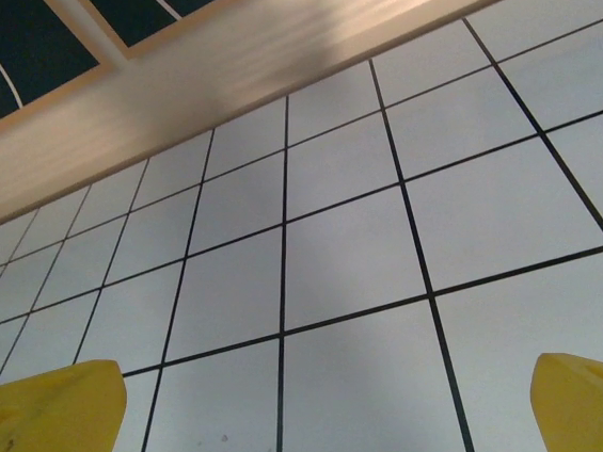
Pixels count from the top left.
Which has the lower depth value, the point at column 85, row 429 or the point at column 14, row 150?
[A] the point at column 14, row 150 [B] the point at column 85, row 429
B
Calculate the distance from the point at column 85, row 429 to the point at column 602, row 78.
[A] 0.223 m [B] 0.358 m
B
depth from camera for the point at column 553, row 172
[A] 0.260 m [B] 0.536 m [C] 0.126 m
A
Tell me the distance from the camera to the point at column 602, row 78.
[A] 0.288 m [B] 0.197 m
A
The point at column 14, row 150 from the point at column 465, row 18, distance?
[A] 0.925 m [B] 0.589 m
B
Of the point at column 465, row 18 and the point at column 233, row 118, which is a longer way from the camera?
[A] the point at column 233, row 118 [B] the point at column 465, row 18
A
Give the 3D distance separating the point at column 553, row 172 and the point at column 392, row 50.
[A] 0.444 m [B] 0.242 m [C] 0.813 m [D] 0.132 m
B
